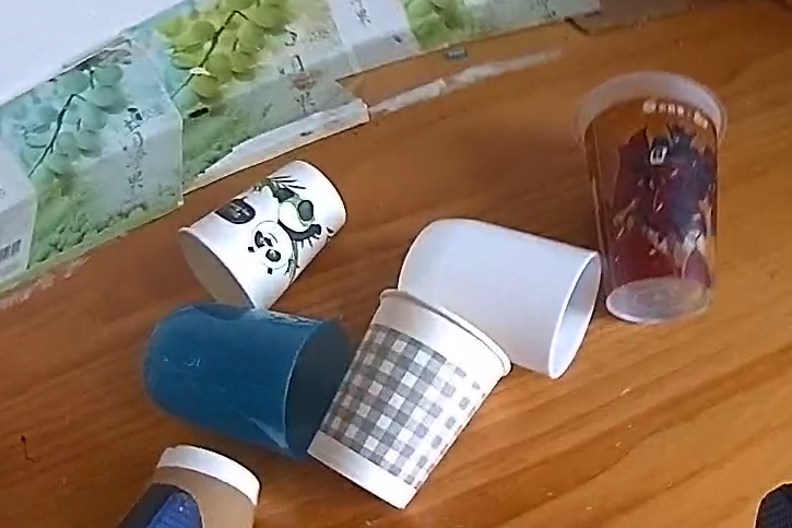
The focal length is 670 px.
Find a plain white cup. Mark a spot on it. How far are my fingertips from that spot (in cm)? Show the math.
Where the fingertips would meet: pixel (471, 473), depth ≈ 13.1 cm
Plain white cup: pixel (528, 290), depth ≈ 30.7 cm
Ahead = object depth - fingertip depth = 30.7 - 13.1 = 17.6 cm
Right of the fingertips ≈ 2.5 cm
Down from the fingertips ≈ -3.8 cm
Straight-line distance = √(ahead² + right² + down²) = √(17.6² + 2.5² + (-3.8)²) = 18.2 cm
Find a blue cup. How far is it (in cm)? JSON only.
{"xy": [243, 374], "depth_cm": 30.2}
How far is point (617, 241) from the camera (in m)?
0.32
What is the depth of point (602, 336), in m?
0.35
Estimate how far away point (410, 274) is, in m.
0.33
